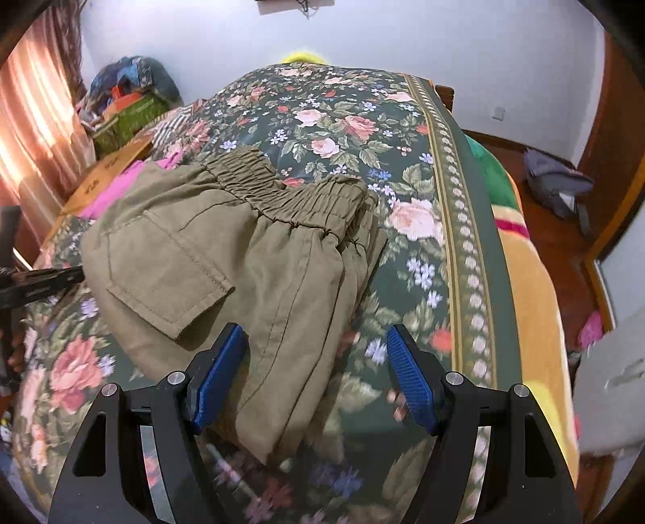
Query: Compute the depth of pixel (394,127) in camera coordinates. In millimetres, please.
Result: 293 millimetres.
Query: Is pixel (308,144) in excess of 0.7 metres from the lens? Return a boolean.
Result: False
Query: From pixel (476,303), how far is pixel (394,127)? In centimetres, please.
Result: 25.6 centimetres.
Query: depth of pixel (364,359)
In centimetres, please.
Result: 13.9 centimetres.
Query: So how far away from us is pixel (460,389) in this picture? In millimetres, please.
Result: 64 millimetres.
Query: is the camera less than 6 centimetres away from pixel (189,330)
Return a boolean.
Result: False
